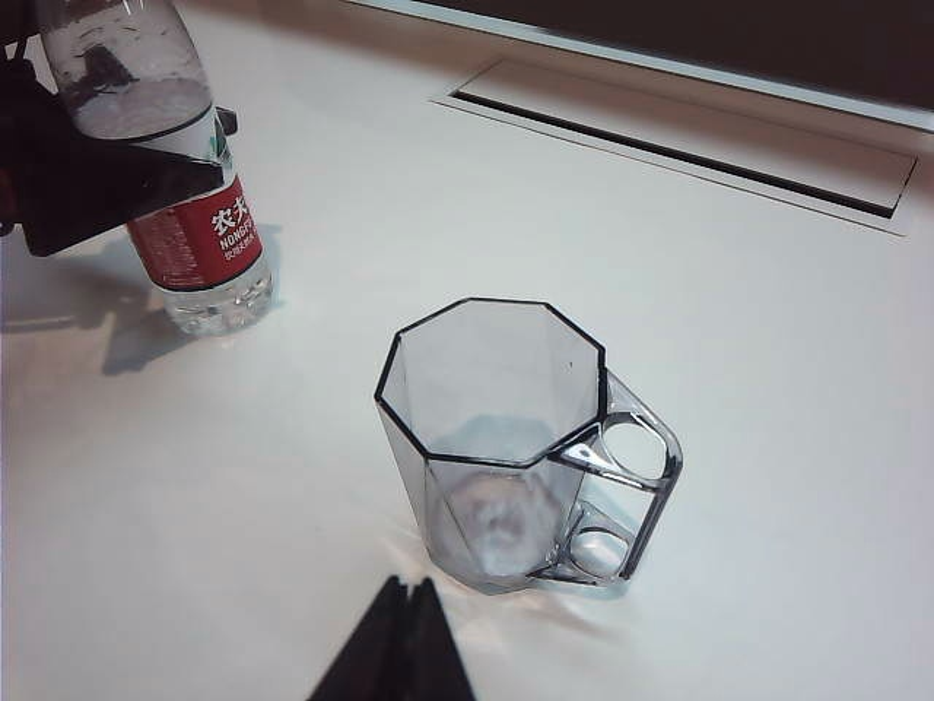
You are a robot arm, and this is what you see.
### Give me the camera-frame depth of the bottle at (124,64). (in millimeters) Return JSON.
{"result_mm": 293}

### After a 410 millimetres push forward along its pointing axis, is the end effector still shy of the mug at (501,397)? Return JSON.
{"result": false}

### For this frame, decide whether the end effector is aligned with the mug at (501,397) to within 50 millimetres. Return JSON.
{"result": false}

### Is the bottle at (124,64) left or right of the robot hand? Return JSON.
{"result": "left"}

